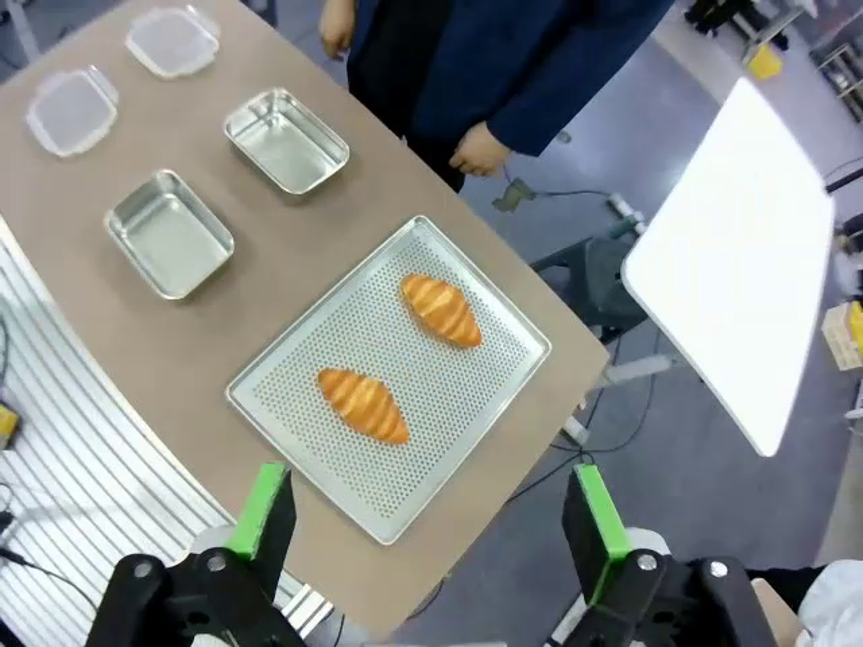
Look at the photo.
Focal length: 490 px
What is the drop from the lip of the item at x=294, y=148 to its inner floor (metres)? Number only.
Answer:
0.050
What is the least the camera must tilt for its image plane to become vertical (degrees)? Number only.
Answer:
67
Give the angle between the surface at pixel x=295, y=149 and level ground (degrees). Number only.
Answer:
6
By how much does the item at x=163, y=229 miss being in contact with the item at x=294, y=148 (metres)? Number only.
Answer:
0.108
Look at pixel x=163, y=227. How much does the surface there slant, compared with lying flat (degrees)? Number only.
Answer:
0
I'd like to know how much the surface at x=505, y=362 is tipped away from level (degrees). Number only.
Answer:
1
